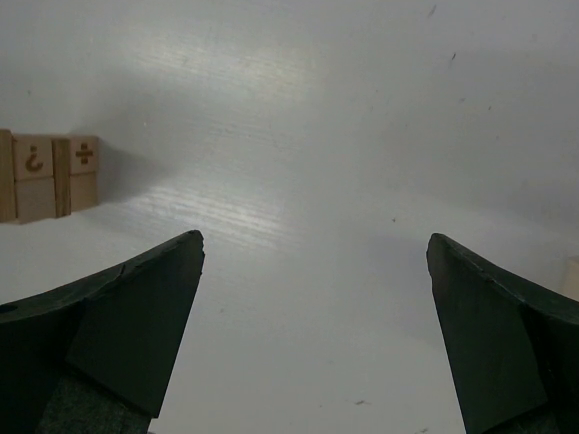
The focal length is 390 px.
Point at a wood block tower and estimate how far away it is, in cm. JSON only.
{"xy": [47, 171], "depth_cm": 27.7}
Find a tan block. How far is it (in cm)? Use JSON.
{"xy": [36, 193], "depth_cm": 27.1}
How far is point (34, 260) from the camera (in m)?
0.349
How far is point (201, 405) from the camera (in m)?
0.343
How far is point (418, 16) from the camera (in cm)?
27.5
